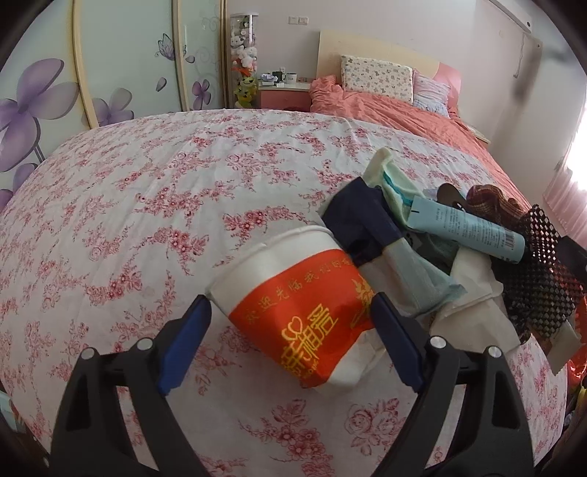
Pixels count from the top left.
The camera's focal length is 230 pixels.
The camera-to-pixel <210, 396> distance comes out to 10 centimeters.
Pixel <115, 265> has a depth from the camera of 15 centimeters.
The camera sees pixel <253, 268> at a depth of 10 centimeters.
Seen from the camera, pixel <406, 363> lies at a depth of 7 centimeters.
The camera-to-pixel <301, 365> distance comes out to 9 centimeters.
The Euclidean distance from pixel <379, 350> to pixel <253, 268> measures 8 centimeters.
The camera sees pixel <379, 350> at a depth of 11 centimeters.
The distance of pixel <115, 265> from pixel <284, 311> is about 16 centimeters.
